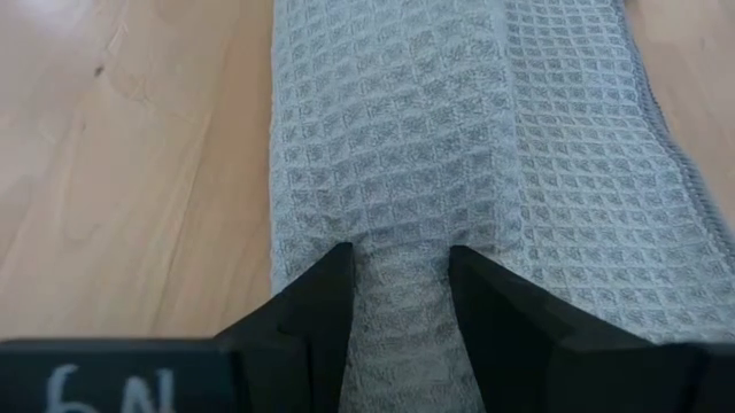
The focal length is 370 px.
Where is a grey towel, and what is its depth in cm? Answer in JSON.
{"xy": [467, 131], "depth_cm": 10.6}
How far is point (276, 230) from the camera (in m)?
0.107
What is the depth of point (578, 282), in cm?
11.4
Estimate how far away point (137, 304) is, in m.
0.097
